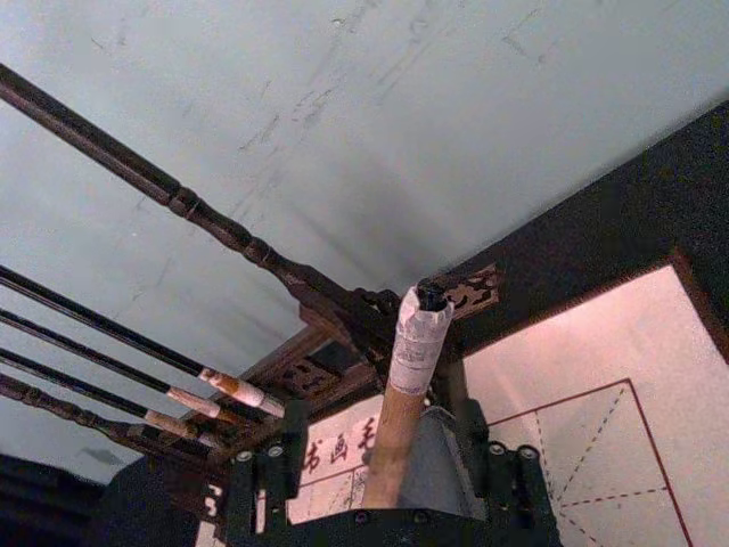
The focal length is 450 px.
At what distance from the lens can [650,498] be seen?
0.183m

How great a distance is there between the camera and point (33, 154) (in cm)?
32.8

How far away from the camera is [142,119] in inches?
11.81

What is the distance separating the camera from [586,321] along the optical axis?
0.809 feet

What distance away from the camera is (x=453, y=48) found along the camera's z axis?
0.254 meters

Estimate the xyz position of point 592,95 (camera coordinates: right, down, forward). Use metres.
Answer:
(0.139, -0.107, 0.267)

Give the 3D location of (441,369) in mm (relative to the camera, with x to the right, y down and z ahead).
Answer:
(50, 60, 280)

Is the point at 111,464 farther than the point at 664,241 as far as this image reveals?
Yes

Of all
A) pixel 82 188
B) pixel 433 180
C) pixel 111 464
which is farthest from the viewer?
pixel 111 464

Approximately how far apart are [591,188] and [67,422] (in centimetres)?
77.2

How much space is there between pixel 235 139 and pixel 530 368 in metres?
0.240

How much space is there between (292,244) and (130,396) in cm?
39.4

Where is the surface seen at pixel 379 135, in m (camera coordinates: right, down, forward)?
(0.012, -0.092, 0.296)

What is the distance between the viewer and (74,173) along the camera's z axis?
0.338 meters

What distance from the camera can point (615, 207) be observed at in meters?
0.276

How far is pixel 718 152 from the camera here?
0.798 ft

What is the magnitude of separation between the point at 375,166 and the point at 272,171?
0.244 feet

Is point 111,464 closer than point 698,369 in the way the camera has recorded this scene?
No

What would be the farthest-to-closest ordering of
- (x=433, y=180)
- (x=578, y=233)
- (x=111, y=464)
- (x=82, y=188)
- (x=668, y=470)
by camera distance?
1. (x=111, y=464)
2. (x=82, y=188)
3. (x=433, y=180)
4. (x=578, y=233)
5. (x=668, y=470)

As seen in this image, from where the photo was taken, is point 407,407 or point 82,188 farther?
point 82,188

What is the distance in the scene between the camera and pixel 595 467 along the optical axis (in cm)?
20.4

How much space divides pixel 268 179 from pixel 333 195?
0.160 feet

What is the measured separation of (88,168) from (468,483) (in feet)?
1.097
